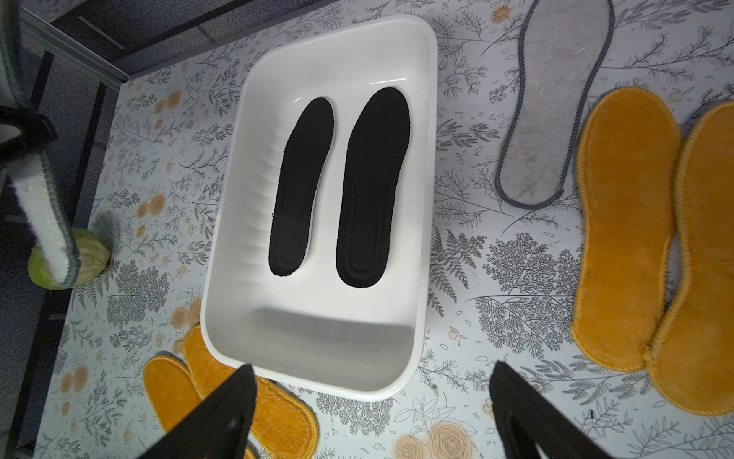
Using a depth slice that isolates whichever of the black insole at pixel (309, 140) and the adjacent orange insole at pixel (630, 140) is nearer, would the slice exclude the adjacent orange insole at pixel (630, 140)? -> no
Suppose someone insists the black insole at pixel (309, 140) is not farther from the camera than the adjacent orange insole at pixel (630, 140). Are they right or wrong? -> wrong
From which side should air be blown at the adjacent orange insole at pixel (630, 140) to move it toward the photo's middle, left or right? -> right
Copying the photo's arrangement of the black insole at pixel (309, 140) and the adjacent orange insole at pixel (630, 140) onto a shelf, which side would the black insole at pixel (309, 140) occupy, left or right? -> left
Pushing the grey felt insole at pixel (567, 27) in a straight line until it touches the black insole at pixel (309, 140): which way does the grey felt insole at pixel (567, 27) travel in the camera's view, left or right? -> left
